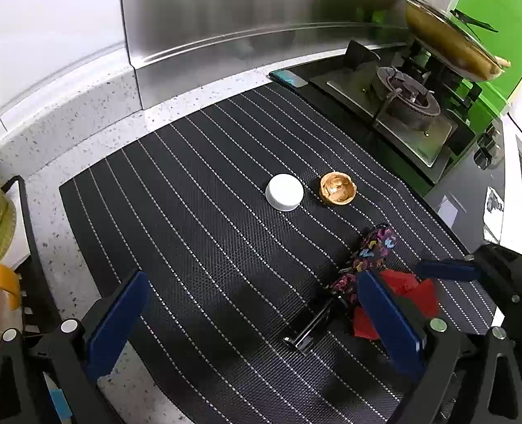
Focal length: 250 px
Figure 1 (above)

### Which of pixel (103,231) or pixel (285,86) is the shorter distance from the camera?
Pixel (103,231)

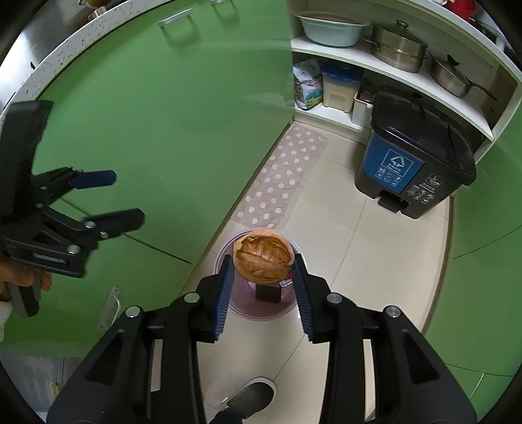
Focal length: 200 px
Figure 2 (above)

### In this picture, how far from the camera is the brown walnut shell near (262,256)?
119 millimeters

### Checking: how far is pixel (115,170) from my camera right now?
276 millimeters

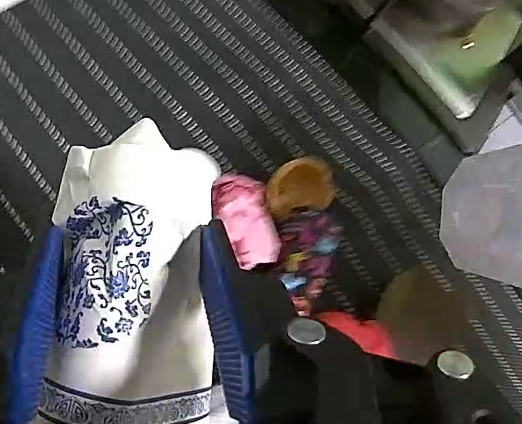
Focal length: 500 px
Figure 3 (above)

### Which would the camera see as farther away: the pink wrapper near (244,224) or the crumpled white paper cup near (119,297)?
The pink wrapper

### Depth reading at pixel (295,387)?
79 millimeters

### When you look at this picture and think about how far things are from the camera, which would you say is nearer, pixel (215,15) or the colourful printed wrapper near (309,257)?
The colourful printed wrapper near (309,257)

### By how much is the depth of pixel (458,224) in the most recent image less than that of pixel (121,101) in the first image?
53 millimeters

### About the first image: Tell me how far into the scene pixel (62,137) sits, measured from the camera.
199 millimeters

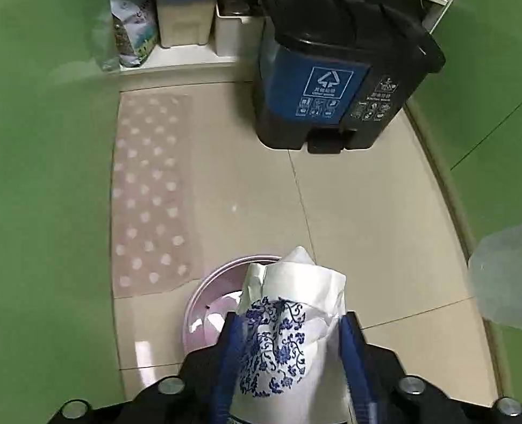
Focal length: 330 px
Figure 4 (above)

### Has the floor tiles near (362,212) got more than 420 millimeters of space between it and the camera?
Yep

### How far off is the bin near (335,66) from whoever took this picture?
616 millimeters

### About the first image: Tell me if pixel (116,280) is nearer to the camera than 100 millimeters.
Nope

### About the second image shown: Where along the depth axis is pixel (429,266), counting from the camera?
587 millimeters

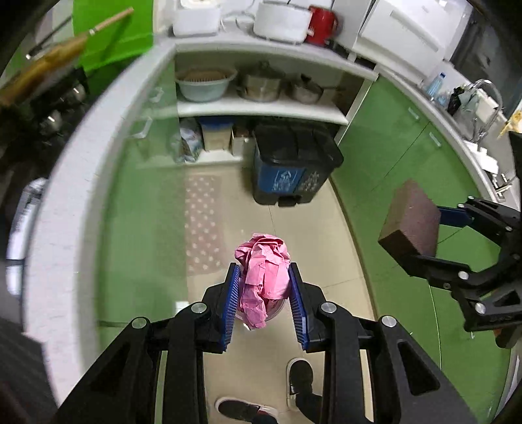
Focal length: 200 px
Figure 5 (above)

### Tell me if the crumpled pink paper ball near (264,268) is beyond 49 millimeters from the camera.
Yep

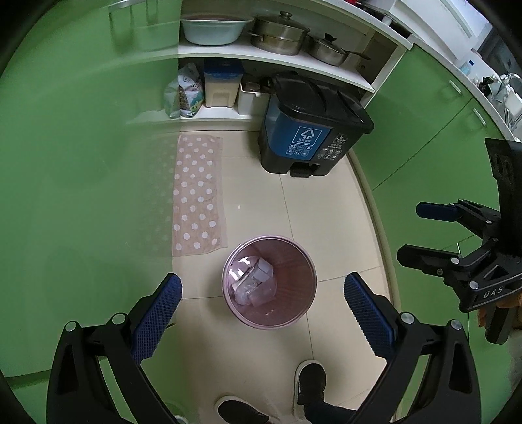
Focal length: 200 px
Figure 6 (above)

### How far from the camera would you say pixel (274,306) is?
532 millimeters

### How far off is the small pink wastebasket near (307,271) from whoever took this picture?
460 millimeters

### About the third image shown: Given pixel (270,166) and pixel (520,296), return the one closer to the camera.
Pixel (270,166)

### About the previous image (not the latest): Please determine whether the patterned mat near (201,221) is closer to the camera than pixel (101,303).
Nope

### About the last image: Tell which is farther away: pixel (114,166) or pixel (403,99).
Pixel (403,99)

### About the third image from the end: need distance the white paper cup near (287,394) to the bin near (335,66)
647 millimeters

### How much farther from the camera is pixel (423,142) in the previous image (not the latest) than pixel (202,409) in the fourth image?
468 millimeters

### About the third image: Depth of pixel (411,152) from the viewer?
312 millimeters

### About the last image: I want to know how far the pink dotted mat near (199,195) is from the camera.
770 millimeters

